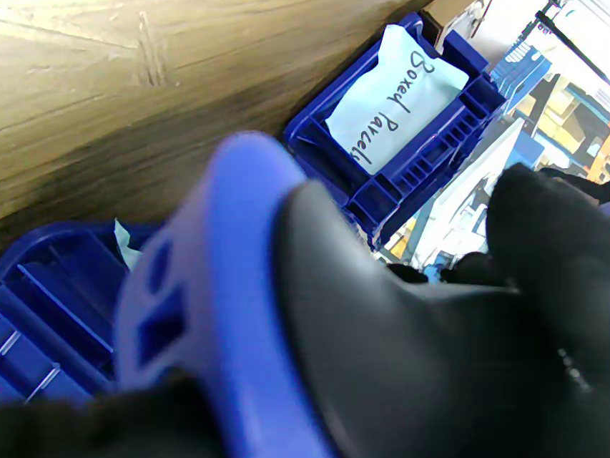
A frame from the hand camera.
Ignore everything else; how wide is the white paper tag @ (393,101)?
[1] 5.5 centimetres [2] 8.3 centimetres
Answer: 2
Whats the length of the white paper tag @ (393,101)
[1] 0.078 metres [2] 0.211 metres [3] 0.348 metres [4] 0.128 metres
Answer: 4
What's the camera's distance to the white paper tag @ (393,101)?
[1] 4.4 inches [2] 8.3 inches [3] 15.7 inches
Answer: 3
